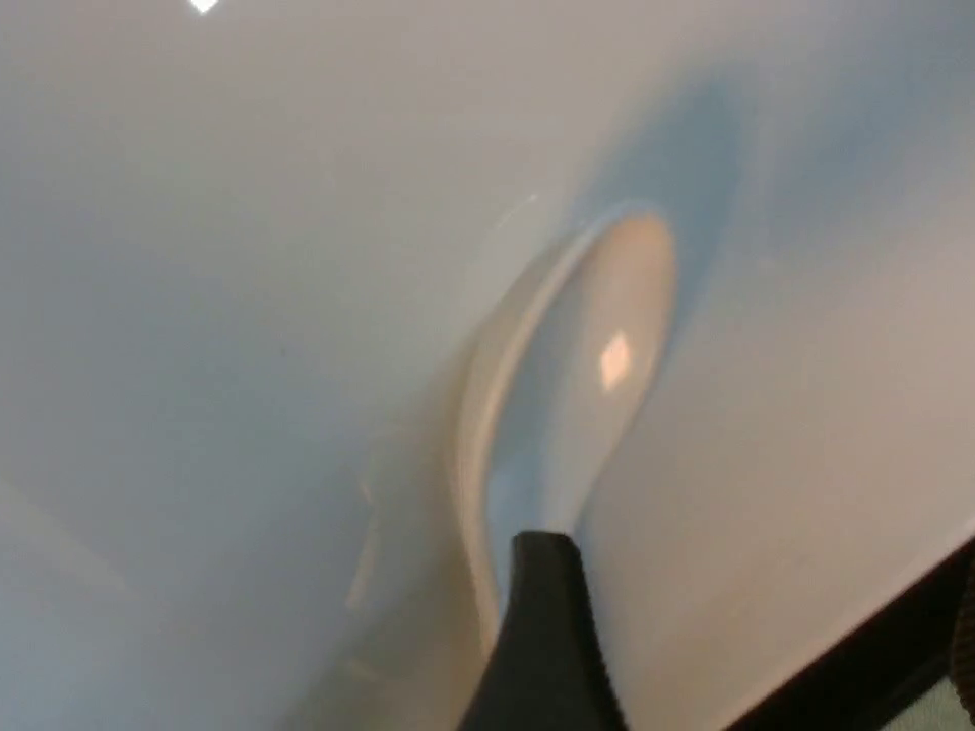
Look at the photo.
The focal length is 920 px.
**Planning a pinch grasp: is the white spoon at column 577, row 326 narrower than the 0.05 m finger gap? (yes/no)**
Yes

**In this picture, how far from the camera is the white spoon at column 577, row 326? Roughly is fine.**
16 cm

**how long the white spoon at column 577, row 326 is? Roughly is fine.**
7 cm

